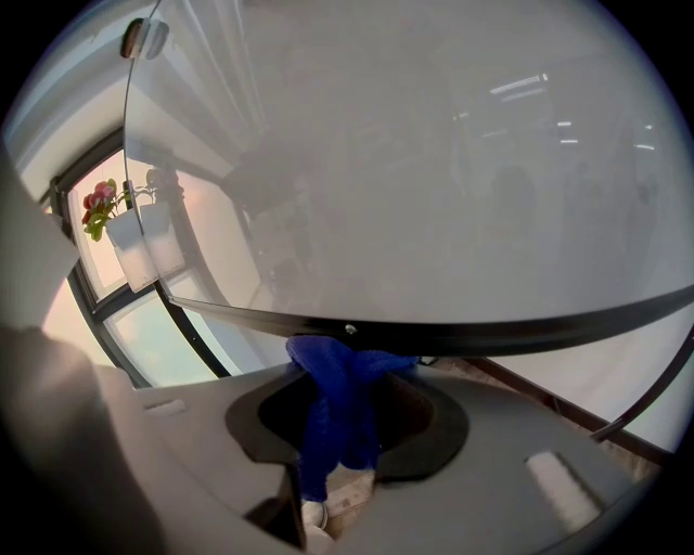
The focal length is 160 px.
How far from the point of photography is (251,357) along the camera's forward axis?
633mm

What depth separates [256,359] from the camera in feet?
2.134

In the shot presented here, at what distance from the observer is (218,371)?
410 millimetres

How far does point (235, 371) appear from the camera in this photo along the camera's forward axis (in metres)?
0.610

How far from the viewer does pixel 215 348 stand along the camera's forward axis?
21.20 inches

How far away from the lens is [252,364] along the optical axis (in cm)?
64.4

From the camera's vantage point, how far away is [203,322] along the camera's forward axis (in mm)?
492

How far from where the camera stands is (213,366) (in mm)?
398
